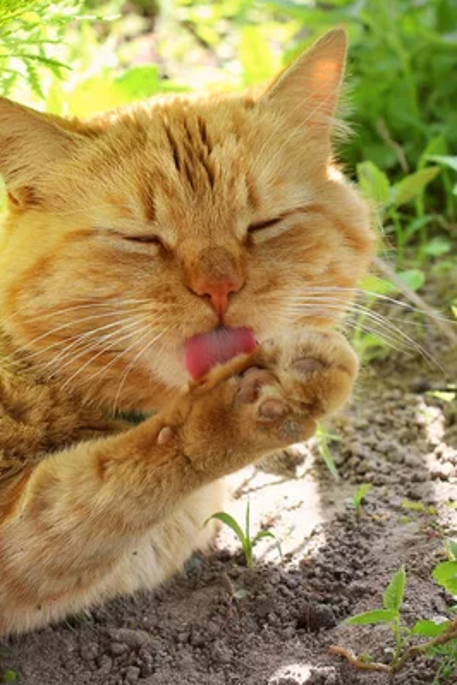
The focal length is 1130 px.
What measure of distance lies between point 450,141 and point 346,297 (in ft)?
5.82

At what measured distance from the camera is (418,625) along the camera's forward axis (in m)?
1.90

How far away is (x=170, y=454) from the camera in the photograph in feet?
6.66

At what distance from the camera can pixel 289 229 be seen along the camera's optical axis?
7.77 ft

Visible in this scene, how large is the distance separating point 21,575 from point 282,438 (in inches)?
23.6

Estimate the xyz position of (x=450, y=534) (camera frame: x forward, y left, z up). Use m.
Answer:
(2.48, -0.49, -0.42)

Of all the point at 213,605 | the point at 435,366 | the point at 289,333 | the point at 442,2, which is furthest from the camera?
the point at 442,2

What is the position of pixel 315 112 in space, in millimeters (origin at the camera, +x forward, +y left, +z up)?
(2543, -196, 521)

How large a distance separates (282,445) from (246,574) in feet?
2.05

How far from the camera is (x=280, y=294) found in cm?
227

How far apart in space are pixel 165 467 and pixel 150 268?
0.43 meters

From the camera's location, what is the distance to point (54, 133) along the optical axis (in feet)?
7.82

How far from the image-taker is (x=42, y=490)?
7.00ft

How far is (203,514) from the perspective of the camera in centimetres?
248

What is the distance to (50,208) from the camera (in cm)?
242

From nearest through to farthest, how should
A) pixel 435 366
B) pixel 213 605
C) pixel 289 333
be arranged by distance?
pixel 289 333
pixel 213 605
pixel 435 366

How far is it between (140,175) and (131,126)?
0.57 ft

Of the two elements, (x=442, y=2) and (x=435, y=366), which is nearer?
(x=435, y=366)

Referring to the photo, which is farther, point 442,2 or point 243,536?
point 442,2

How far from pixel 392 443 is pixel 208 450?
3.41ft

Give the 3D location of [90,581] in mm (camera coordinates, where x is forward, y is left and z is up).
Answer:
(2228, 273, -470)

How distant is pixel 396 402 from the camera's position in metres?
3.13

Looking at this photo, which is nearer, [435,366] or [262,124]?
[262,124]
